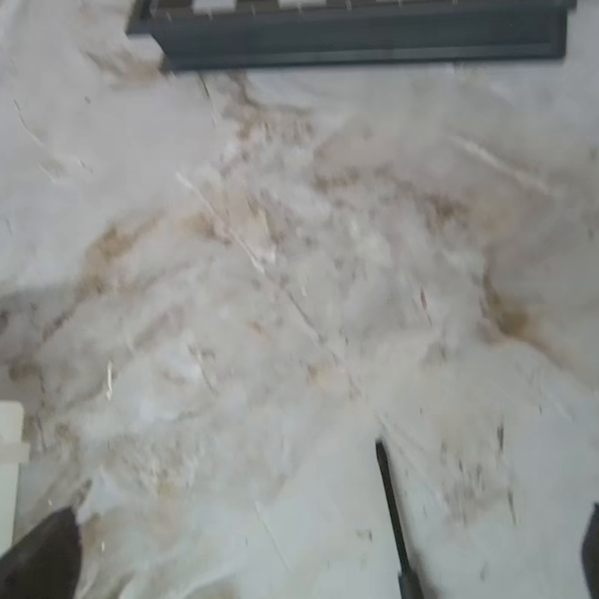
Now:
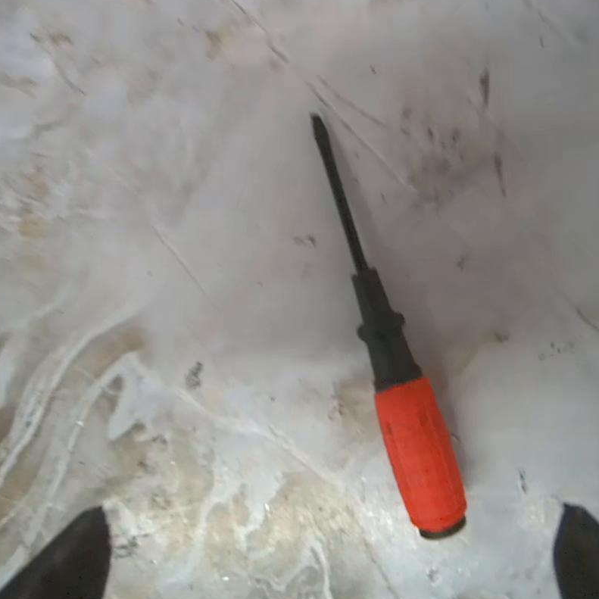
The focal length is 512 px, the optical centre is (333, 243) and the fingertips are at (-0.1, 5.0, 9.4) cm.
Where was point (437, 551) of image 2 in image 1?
out of view
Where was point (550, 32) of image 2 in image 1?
[547, 404]
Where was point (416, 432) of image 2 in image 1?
out of view
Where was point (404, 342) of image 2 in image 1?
out of view
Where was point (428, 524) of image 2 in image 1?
out of view
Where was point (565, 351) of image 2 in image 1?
out of view
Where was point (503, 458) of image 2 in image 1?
out of view
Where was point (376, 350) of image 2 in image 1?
out of view
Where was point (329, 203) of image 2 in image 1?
[384, 508]
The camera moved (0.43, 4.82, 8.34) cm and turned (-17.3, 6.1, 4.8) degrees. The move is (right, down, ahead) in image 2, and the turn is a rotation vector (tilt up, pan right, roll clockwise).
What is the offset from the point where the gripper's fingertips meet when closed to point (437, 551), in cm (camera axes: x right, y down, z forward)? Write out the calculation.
Same point in image 1: out of view, so can't triangulate
Depth by eye ≈ 16.1 cm
Right of the camera ≈ 3.3 cm
Down from the camera ≈ 9.1 cm
Offset = (right, down, depth) − fingertips = (3.3, 9.1, 16.1) − (-0.1, 5.0, 9.4) = (3.4, 4.1, 6.7) cm
Would the fingertips close on that exact spot? no
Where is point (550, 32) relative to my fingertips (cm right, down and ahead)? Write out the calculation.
Same point in image 1: (547, 404)
Lens distortion: small, but non-square pixels can throw off triangulation
Depth by eye ≈ 15.5 cm
Right of the camera ≈ 6.6 cm
Down from the camera ≈ -6.0 cm
Offset = (right, down, depth) − fingertips = (6.6, -6.0, 15.5) − (-0.1, 5.0, 9.4) = (6.7, -11.0, 6.1) cm
Would the fingertips close on that exact spot? no
